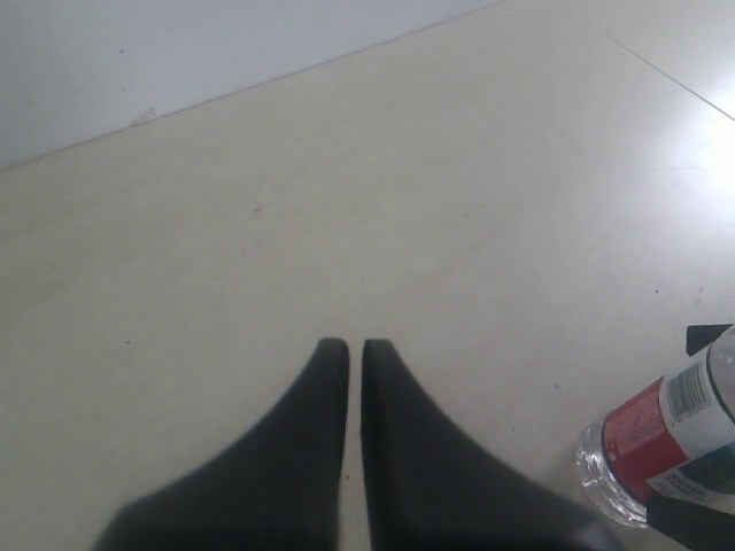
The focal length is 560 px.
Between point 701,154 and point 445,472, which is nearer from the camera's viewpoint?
point 445,472

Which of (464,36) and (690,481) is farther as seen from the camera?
(464,36)

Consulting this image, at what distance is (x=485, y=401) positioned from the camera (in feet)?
1.198

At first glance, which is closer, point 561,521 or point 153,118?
point 561,521

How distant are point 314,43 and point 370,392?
488 mm

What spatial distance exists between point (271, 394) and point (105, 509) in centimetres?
10.0

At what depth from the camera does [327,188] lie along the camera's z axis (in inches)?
17.83

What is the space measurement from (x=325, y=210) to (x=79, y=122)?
0.187 meters

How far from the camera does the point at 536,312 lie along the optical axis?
16.52 inches

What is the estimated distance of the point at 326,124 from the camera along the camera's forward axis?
0.503 m

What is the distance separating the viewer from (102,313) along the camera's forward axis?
1.135 ft

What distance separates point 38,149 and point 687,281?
515mm

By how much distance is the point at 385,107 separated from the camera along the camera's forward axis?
0.538 meters

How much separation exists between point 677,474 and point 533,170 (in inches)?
12.73

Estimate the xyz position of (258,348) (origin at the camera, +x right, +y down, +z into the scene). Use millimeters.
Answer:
(-66, 62, 354)

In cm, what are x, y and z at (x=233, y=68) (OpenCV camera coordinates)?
(-11.1, -15.3, 48.0)

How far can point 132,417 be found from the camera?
12.29 inches

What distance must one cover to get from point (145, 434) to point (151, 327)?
0.066m

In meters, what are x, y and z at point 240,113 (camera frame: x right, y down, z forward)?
(-0.107, -0.118, 0.487)

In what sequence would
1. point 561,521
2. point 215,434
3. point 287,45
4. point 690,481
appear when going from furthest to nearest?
point 287,45
point 215,434
point 690,481
point 561,521

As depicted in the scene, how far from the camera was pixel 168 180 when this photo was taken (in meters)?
0.422

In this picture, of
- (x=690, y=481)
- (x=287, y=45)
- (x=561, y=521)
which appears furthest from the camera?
(x=287, y=45)

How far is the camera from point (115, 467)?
29.5 cm
